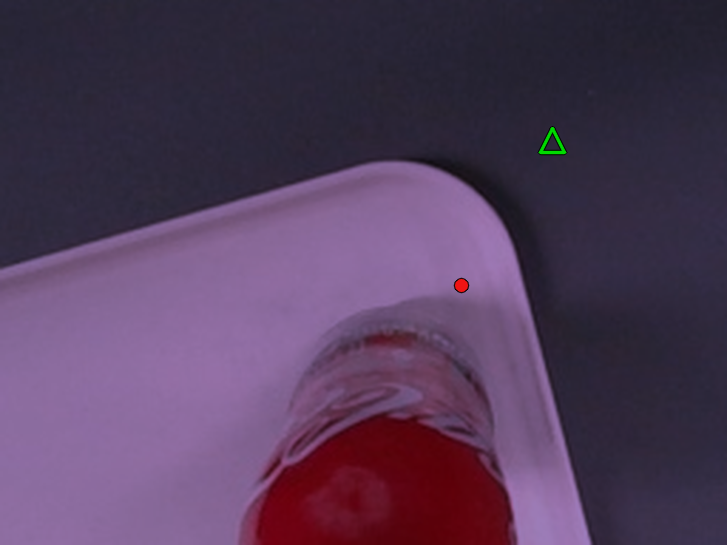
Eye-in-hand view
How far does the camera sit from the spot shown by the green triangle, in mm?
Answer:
298 mm
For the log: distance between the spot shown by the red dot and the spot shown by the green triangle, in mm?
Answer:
46 mm
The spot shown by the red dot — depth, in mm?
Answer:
304 mm
